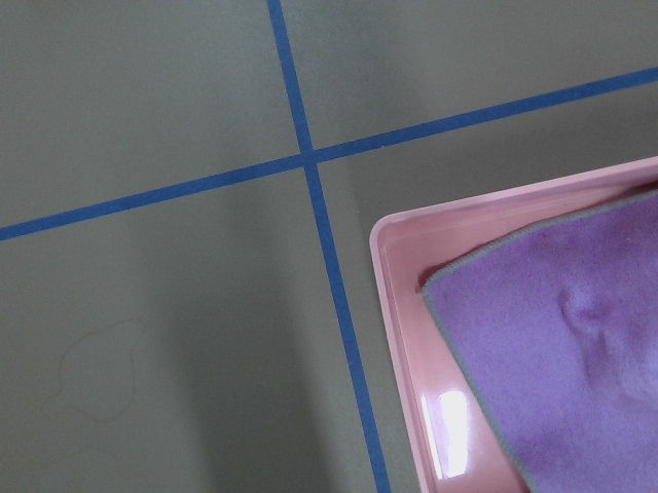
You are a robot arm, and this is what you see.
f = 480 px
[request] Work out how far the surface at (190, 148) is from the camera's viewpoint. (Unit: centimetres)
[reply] It's about 37.0 cm away.
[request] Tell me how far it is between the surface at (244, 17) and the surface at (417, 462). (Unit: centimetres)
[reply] Roughly 34.1 cm in a straight line.
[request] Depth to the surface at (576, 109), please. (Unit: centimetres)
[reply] Estimated at 35.0 cm.
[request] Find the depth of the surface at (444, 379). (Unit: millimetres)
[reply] Approximately 347 mm.
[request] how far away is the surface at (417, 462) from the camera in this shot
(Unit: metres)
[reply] 0.282 m.
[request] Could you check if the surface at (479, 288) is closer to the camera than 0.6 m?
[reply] yes
